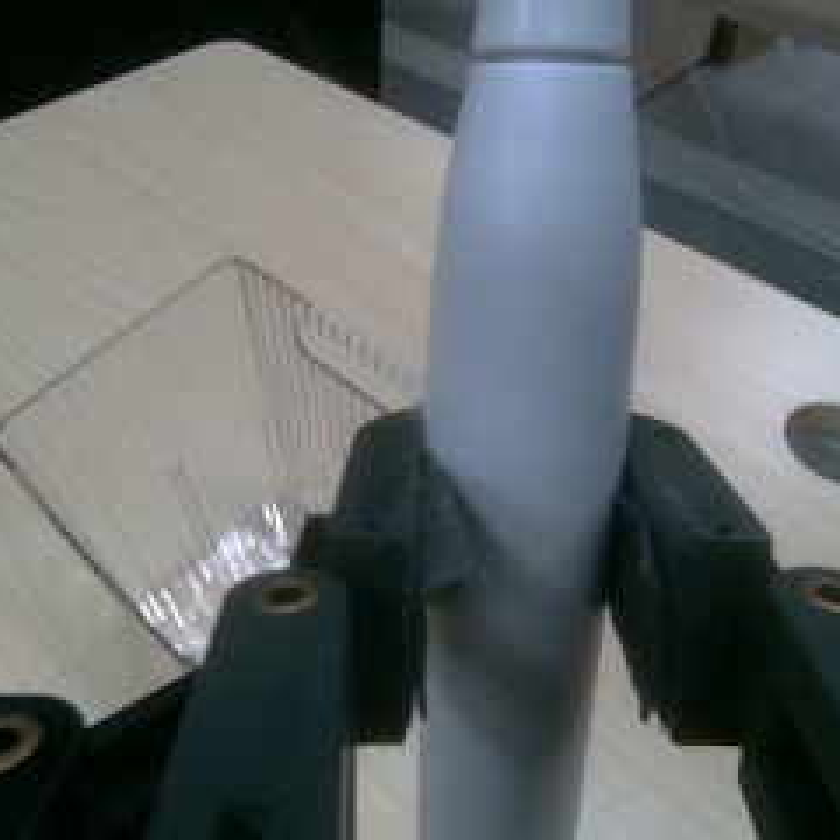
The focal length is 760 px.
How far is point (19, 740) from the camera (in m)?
0.059
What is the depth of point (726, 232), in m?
1.362
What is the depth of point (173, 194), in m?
0.456
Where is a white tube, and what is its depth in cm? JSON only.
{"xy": [540, 225], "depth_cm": 8.0}
